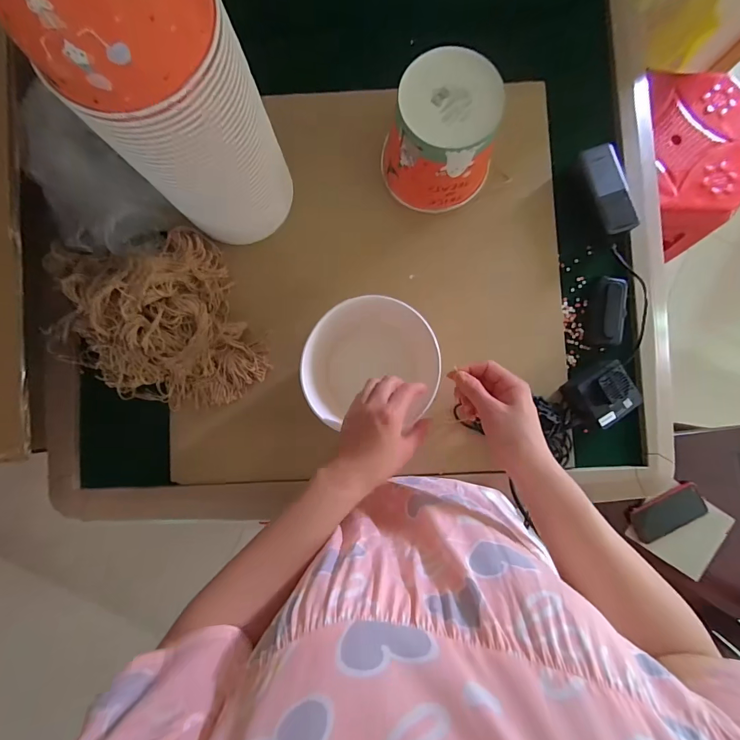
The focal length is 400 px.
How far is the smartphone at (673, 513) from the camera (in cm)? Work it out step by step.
Opposite edges: (632, 530), (700, 494)
Physical span across the line of sight ≈ 16.6 cm
Apparent span = √((700 - 632)² + (530 - 494)²) = 77 px
Depth = focal length × physical span / apparent span = 400 × 16.6 / 77 = 86.2 cm
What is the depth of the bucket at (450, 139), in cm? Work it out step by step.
Opposite edges: (464, 47), (422, 212)
Physical span across the line of sight ≈ 22.9 cm
Apparent span = √((464 - 422)² + (212 - 47)²) = 170 px
Depth = focal length × physical span / apparent span = 400 × 22.9 / 170 = 53.9 cm
